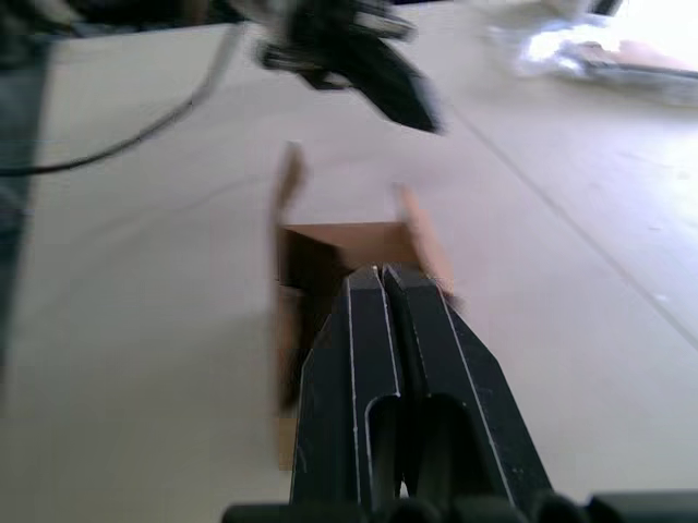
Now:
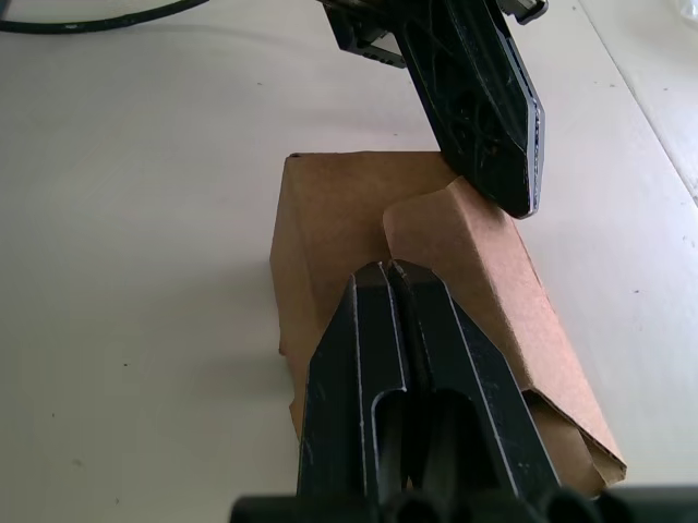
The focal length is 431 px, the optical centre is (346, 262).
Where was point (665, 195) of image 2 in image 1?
[532, 209]
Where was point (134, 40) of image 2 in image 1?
[128, 226]
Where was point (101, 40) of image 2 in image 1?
[107, 233]
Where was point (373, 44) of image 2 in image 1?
moved
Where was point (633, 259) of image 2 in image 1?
[516, 262]
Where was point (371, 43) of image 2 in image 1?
moved
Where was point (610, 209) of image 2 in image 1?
[491, 232]
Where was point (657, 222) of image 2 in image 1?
[529, 230]
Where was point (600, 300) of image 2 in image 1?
[495, 297]
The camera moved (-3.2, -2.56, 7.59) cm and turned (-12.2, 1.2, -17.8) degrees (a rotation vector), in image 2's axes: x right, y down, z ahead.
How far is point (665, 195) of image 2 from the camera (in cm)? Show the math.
Match in image 1: (532, 209)
Lens distortion: small
Without the rotation = (532, 209) rotated by (12.2, -1.2, 17.8) degrees = (550, 176)
Parallax in x = 550 − 665 = -115 px
Pixels from centre = 550 − 346 = 204 px
Depth = (focal length × move right − pixels from centre × move ahead) / parallax = (431 × (-3.2) − 204 × 7.59) / (-115) = (-1379.2 − 1548.36) / (-115) = -2927.56 / (-115) = 25.5 cm
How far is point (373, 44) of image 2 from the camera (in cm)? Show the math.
Match in image 1: it moved, so can't triangulate
Estimated depth ≈ 15.0 cm
